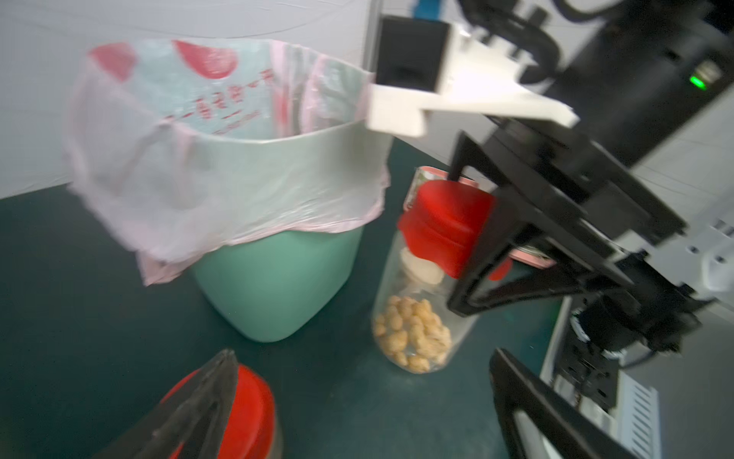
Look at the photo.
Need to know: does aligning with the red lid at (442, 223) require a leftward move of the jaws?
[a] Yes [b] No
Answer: [b] No
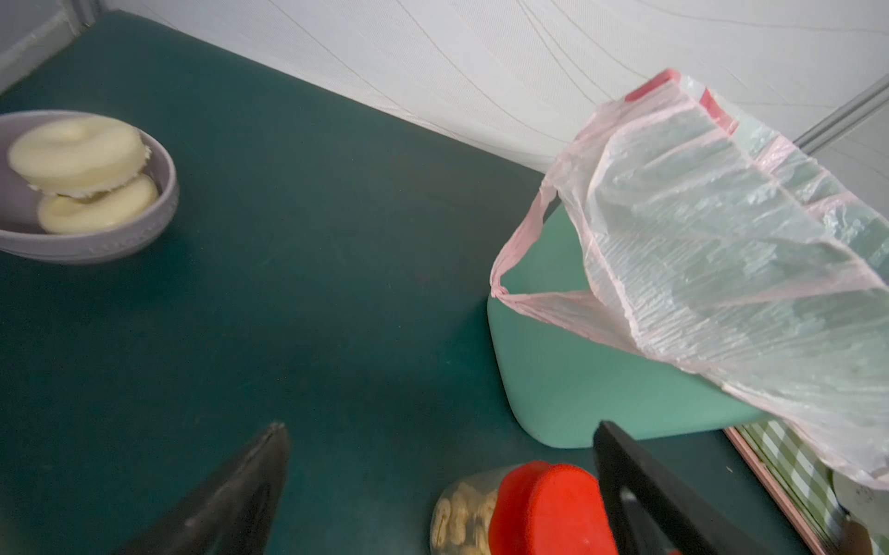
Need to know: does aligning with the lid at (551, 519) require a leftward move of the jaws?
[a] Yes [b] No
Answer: [b] No
